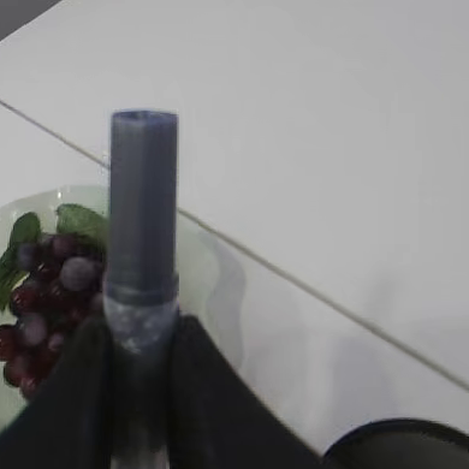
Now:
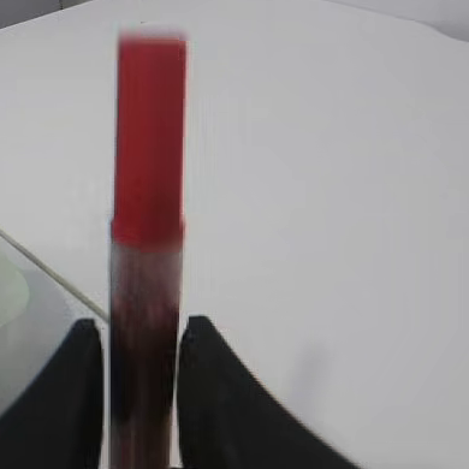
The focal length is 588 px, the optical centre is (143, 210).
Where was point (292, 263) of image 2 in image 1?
[442, 197]
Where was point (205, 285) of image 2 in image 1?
[360, 229]
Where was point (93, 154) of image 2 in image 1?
[222, 107]
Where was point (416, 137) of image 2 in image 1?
out of view
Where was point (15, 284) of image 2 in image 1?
[203, 256]
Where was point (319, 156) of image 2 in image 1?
[450, 78]
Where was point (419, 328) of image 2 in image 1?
out of view
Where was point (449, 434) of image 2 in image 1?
out of view
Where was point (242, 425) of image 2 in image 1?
on the gripper
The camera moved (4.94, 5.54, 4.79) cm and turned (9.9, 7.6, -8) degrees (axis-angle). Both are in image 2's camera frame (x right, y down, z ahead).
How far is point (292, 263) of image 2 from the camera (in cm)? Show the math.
Match in image 1: (442, 197)
Lens distortion: small
Without the rotation = (442, 197) rotated by (-9.9, -7.6, 8) degrees = (346, 332)
Shift in y = 332 - 263 = 69 px
Pixels from centre = 332 - 210 = 122 px
Depth = (focal length × move down - pixels from centre × move ahead) / shift = (588 × 5.54 - 122 × 4.79) / 69 = (3257.52 - 584.38) / 69 = 2673.14 / 69 = 38.7 cm
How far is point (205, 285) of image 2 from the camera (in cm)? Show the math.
Match in image 1: (360, 229)
Lens distortion: small
Without the rotation = (360, 229) rotated by (-9.9, -7.6, 8) degrees = (268, 354)
Shift in y = 354 - 285 = 69 px
Pixels from centre = 354 - 210 = 144 px
Depth = (focal length × move down - pixels from centre × move ahead) / shift = (588 × 5.54 - 144 × 4.79) / 69 = (3257.52 - 689.76) / 69 = 2567.76 / 69 = 37.2 cm
